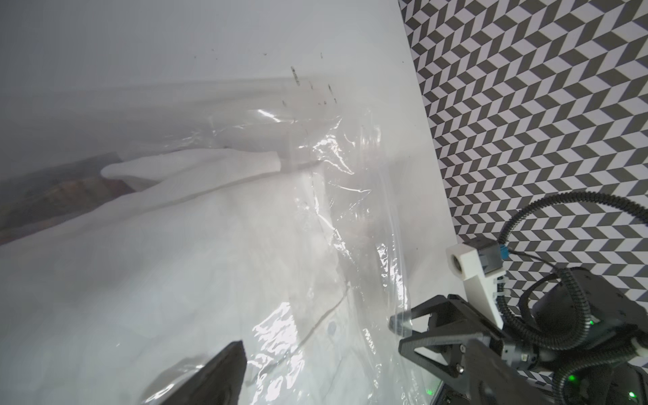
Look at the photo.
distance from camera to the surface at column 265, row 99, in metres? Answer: 0.266
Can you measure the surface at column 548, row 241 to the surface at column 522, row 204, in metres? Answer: 0.096
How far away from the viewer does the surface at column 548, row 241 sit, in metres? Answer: 0.516
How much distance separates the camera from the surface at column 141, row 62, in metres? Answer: 0.195
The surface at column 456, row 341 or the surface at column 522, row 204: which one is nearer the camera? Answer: surface at column 456, row 341
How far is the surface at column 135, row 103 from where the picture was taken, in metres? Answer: 0.187
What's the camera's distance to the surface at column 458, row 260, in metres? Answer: 0.237
